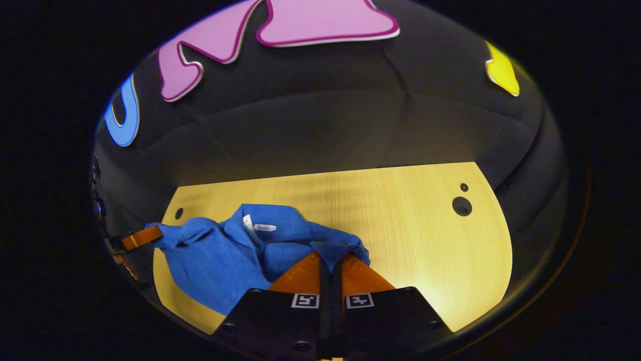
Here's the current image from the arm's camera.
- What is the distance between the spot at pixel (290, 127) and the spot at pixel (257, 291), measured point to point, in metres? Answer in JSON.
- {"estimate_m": 0.248}
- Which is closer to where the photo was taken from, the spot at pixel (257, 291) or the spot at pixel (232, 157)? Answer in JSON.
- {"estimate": "spot at pixel (257, 291)"}
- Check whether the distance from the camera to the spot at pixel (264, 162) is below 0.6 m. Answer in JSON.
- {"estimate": true}
